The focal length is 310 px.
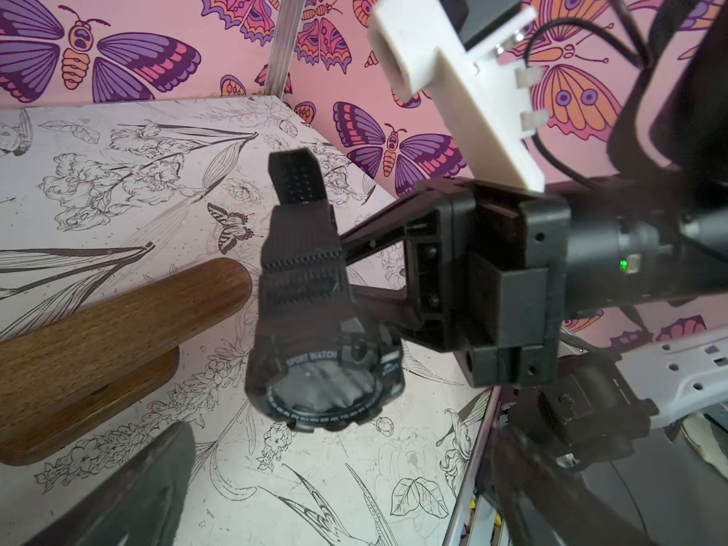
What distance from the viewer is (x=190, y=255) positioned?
36.6cm

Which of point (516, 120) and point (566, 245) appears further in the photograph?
point (516, 120)

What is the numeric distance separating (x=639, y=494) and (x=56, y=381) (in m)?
0.659

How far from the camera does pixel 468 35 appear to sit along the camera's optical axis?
0.109 meters

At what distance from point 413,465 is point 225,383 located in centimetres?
21.4

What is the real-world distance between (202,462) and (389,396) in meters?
0.235

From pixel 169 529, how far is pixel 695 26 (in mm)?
647

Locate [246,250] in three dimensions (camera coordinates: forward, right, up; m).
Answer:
(0.409, -0.162, 0.029)

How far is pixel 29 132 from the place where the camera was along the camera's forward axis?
1.195 feet

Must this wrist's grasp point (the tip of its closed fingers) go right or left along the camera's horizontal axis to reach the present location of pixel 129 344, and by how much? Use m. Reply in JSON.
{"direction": "left", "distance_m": 0.160}

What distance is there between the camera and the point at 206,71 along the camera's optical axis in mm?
596

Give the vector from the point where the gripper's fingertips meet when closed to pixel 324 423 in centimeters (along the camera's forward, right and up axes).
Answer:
(0.8, -0.8, 0.1)

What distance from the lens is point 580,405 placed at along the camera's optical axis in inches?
12.33

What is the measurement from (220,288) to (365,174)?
48.5 centimetres

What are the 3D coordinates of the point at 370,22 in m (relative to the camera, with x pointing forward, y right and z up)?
(0.114, 0.002, 0.088)

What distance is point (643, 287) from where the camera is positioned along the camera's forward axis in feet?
0.438

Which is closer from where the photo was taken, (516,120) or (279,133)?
(516,120)

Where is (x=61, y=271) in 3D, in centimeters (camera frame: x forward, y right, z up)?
(28.7, -30.4, 0.1)

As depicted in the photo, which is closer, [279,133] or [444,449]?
[444,449]

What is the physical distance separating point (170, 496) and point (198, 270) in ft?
0.694

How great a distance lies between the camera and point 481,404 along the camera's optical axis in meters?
0.429

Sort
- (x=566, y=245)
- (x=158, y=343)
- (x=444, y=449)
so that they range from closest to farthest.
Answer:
(x=566, y=245) < (x=158, y=343) < (x=444, y=449)

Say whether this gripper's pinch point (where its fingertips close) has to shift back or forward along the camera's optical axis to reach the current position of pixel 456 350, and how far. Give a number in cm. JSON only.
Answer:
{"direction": "forward", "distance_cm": 4.2}

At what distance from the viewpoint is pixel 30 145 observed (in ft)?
1.162

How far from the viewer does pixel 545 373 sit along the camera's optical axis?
0.384 feet

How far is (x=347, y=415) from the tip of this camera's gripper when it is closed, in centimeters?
0.9

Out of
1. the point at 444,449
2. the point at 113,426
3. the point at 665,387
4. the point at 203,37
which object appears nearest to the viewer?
the point at 113,426
